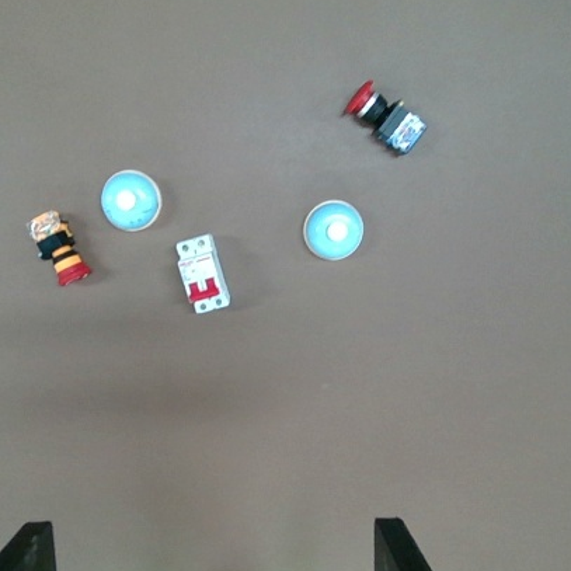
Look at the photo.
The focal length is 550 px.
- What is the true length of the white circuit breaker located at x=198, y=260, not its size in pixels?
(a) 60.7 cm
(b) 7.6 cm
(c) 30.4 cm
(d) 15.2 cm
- (b)
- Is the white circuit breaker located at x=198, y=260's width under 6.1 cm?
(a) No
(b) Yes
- (b)
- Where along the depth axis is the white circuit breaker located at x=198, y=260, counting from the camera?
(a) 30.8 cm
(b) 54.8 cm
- (b)
